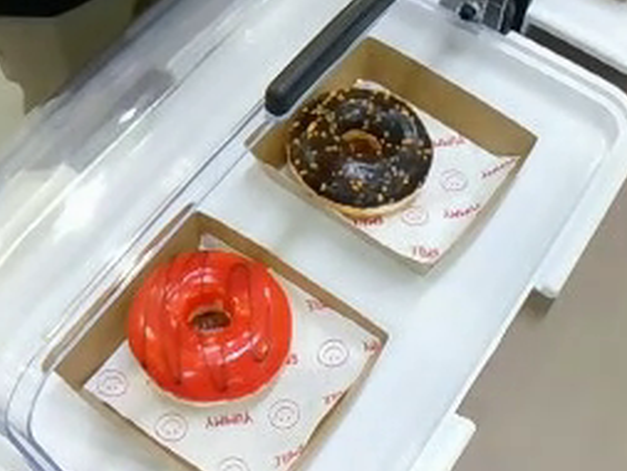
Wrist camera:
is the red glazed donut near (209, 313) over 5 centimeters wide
Yes
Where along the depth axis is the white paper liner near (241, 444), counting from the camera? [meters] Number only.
0.484
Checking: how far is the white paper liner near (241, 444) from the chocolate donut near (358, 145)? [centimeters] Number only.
20.4
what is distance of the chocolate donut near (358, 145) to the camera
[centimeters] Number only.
56.8
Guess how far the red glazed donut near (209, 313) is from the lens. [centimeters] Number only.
49.6
